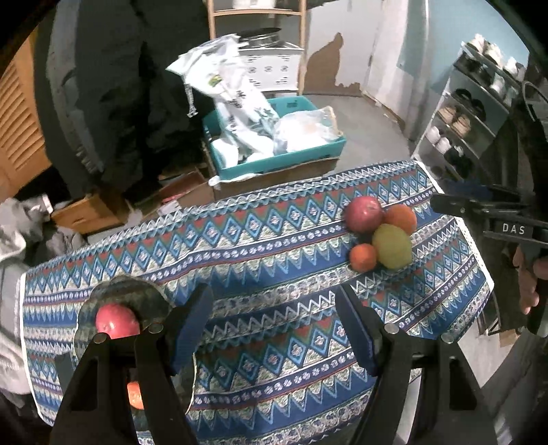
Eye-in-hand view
What's the camera's distance to the surface at x=336, y=110, in cm? No need to be exact. The estimated depth of the surface at x=336, y=110 from the camera is 129 cm.
Let me know the depth of the surface at x=389, y=220. (in cm) No need to be exact. The distance from the camera to the surface at x=389, y=220 is 34 cm.
How far from the camera would you say the surface at x=365, y=132 is, in cm? No need to be exact. The depth at the surface at x=365, y=132 is 117 cm.
